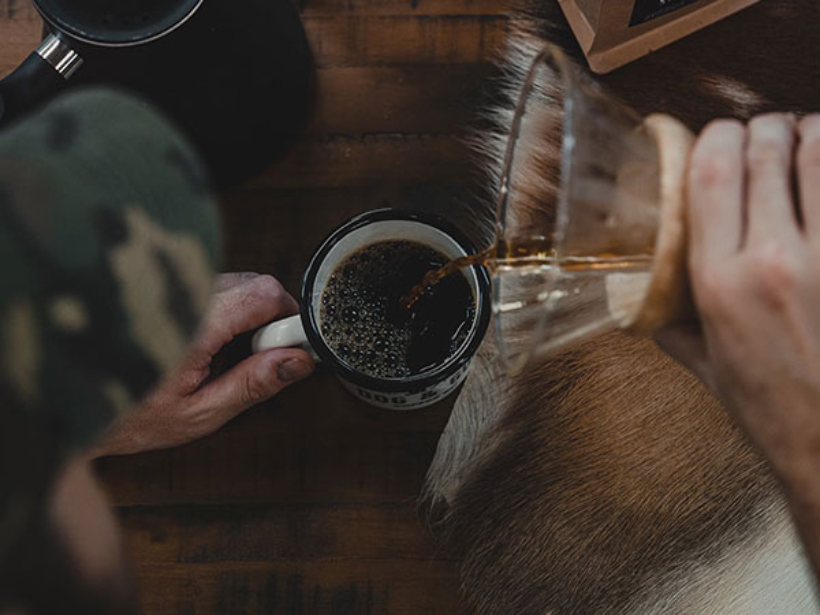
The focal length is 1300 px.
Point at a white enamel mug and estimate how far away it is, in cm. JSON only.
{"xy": [324, 269], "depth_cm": 61.5}
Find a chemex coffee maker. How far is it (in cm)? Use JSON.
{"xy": [586, 219], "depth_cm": 47.5}
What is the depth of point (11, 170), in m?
0.372
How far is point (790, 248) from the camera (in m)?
0.464
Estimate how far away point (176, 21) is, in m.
0.567
